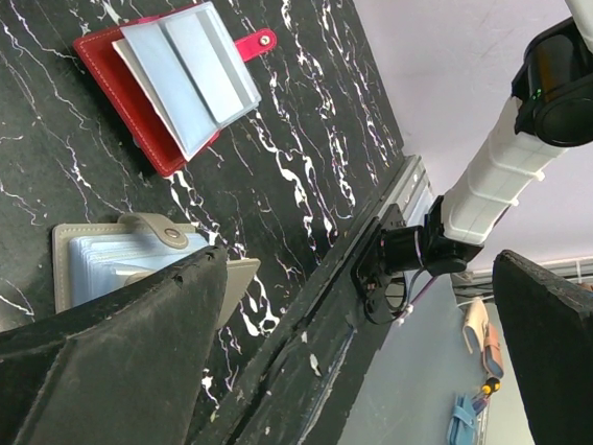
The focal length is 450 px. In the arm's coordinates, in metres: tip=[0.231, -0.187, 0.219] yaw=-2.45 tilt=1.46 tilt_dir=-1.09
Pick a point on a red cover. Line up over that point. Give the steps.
Red cover: pixel (94, 49)
Spot straight below the gripper: (9, 314)
Error right in the picture ≈ -0.013 m, after correcting for the viewing angle (in raw pixels, the point is right of the landing spot)
Error up in the picture ≈ 0.166 m
Picture right, in the arm's axes = (cos(yaw), sin(yaw)) = (cos(-2.45), sin(-2.45)) = (-0.770, -0.638)
Picture up, in the arm's axes = (-sin(yaw), cos(yaw)) = (0.638, -0.770)
Move = error right × picture right + error up × picture up = -0.013 × (-0.770, -0.638) + 0.166 × (0.638, -0.770) = (0.116, -0.120) m
Goal = tip + move = (0.231, -0.187) + (0.116, -0.120) = (0.347, -0.307) m
Distance to move = √(0.116² + (-0.120)²) = 0.167 m
Lined up already (within 0.02 m)? 0.167 ≥ 0.02, so no
